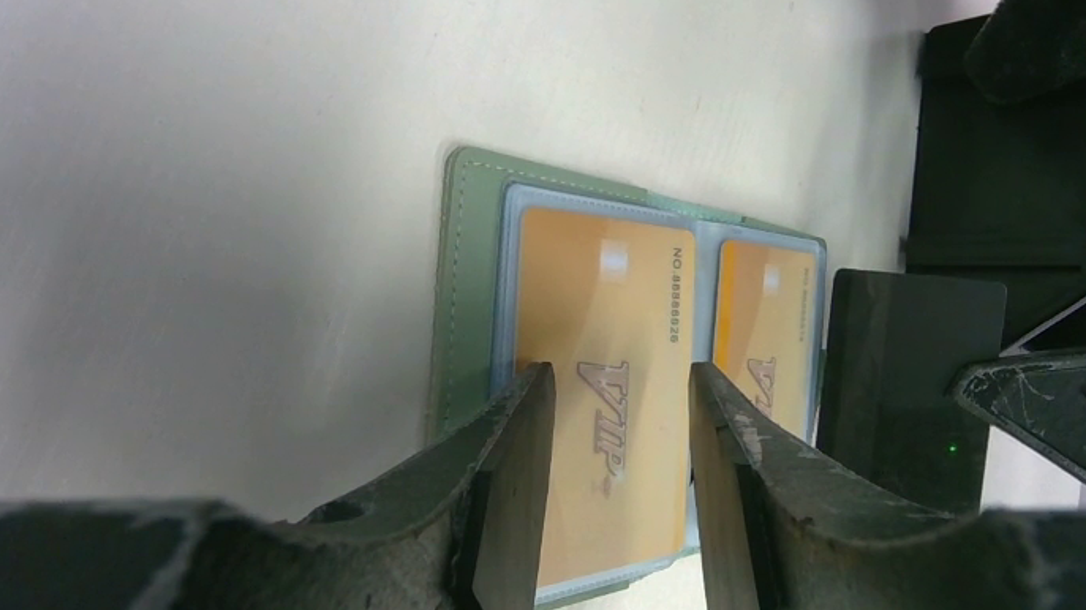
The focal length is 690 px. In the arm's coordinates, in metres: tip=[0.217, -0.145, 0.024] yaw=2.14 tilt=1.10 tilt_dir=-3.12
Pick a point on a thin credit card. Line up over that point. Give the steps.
Thin credit card: pixel (604, 267)
Spot straight below the gripper: (576, 372)
Gap right in the image ~ 0.010 m
Gap up in the image ~ 0.025 m
Image right, in the arm's axes = (cos(yaw), sin(yaw)) = (cos(2.14), sin(2.14)) = (-0.539, 0.842)
Image up, in the arm's axes = (-sin(yaw), cos(yaw)) = (-0.842, -0.539)
Move = gap right * image right + gap up * image up = 0.010 * (-0.539, 0.842) + 0.025 * (-0.842, -0.539) = (-0.026, -0.005) m
Goal = tip + move = (0.217, -0.145) + (-0.026, -0.005) = (0.191, -0.150) m
Distance to move = sqrt((-0.026)**2 + (-0.005)**2) = 0.026 m
Lined up to begin with (within 0.02 m)? 0.026 >= 0.02, so no
